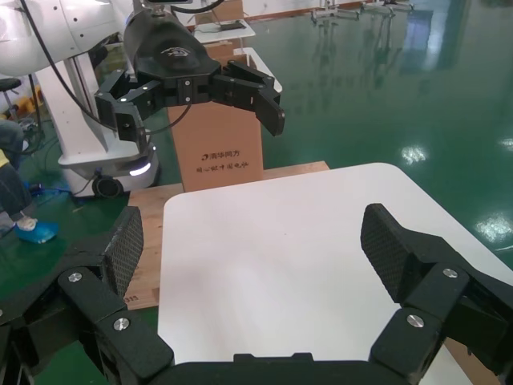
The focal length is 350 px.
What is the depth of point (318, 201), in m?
0.748
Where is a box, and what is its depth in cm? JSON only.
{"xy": [217, 132], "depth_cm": 140.5}
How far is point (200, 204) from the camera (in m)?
0.754
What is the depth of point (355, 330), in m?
0.492
